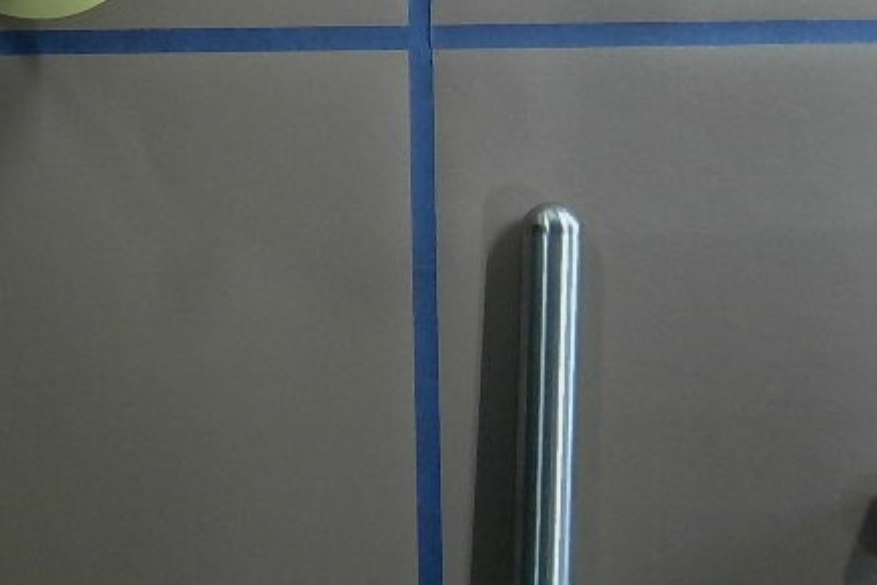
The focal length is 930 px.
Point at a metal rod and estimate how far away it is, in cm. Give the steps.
Location: (551, 251)
Opposite edges: (520, 420), (574, 421)
Apparent span = √((574 - 520)² + (421 - 420)²) = 54 px
Actual span ≈ 2.1 cm
Depth = focal length · actual span / apparent span = 930 · 2.1 / 54 = 36.2 cm
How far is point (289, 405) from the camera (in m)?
0.373
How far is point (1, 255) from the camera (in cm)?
37.0
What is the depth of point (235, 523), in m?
0.372
